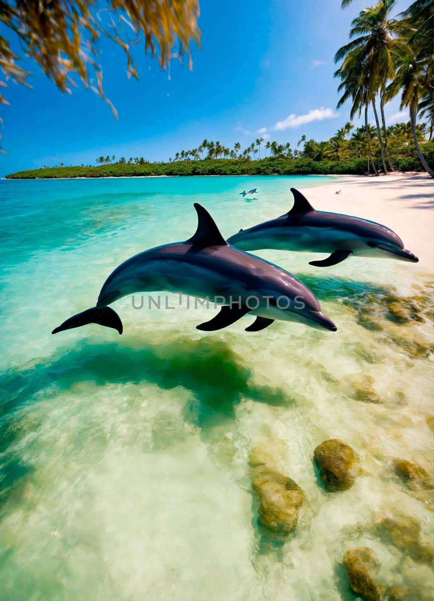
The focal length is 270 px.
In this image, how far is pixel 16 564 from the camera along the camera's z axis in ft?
6.82

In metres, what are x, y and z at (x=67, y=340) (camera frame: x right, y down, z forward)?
(-2.73, 0.74, 4.97)

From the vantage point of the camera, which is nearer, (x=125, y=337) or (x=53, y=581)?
(x=53, y=581)

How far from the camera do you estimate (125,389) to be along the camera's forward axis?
3.69m

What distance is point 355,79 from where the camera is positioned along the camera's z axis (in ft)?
98.7

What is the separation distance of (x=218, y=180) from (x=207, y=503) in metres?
59.6

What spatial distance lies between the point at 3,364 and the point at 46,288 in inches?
134

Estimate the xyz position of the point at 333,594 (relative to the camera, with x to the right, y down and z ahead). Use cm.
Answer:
(78, 197, 182)

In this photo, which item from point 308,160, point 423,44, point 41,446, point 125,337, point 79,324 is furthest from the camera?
point 308,160

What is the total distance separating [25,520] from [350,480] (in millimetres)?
2826

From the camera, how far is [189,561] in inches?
80.0

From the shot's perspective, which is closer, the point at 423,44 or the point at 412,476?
the point at 412,476

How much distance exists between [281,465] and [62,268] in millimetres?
8569

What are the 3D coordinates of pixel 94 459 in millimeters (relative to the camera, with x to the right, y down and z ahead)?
(-1263, 1647, 2809)

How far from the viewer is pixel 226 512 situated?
2.30 metres

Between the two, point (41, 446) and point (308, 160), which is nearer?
point (41, 446)

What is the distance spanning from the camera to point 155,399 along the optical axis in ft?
11.4

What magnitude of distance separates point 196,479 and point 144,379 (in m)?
1.62

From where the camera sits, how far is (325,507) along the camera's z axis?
2250mm

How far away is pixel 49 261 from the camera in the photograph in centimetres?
938

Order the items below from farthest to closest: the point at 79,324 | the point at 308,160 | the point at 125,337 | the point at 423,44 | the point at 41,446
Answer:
1. the point at 308,160
2. the point at 423,44
3. the point at 125,337
4. the point at 79,324
5. the point at 41,446

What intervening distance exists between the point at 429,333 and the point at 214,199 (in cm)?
2149

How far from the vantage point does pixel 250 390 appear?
348 centimetres
